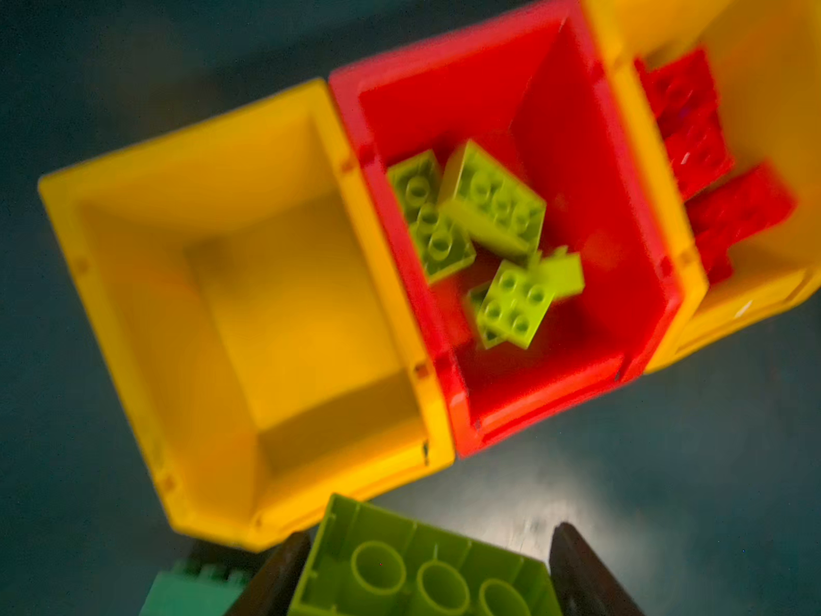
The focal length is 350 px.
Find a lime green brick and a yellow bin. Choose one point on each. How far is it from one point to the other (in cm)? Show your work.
Lime green brick: at (444, 245), depth ≈ 20.7 cm
Yellow bin: at (219, 230), depth ≈ 21.3 cm
Gap in the image plane ≈ 13.8 cm
Depth gap = 21.3 − 20.7 = 0.6 cm
Straight-line distance = √(gap in the image plane² + depth gap²) = √(13.8² + 0.6²) = 13.8 cm
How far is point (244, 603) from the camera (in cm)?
6.7
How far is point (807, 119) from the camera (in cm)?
18.6
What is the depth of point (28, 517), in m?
0.211
